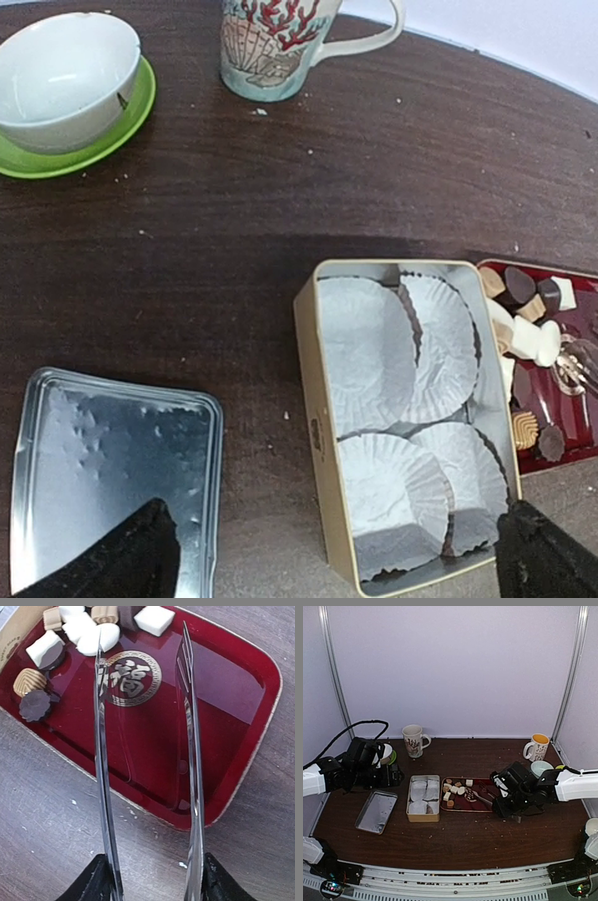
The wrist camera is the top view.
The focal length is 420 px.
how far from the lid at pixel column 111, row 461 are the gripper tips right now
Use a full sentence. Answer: From the end effector fingertips to the lid at pixel column 111, row 461 it is 17.6cm.
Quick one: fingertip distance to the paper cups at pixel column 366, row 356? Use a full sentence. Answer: The distance separating the paper cups at pixel column 366, row 356 from the fingertips is 18.6cm.
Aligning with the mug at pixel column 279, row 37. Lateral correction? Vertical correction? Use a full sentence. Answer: The gripper is lined up with the mug at pixel column 279, row 37 once it moves 4.1cm left and 15.8cm up.
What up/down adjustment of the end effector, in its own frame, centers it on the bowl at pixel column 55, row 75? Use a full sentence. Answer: In the gripper's frame, the bowl at pixel column 55, row 75 sits relative to its pointing line, up or down, at 15.3cm up.
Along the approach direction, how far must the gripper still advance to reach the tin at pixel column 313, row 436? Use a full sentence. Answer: Counting only the direction the gripper points, the tin at pixel column 313, row 436 is ahead of the jaw tips by 12.8cm.
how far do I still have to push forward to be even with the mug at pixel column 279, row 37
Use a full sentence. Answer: The forward distance from the fingertips along the tool axis to the mug at pixel column 279, row 37 is 24.2cm.
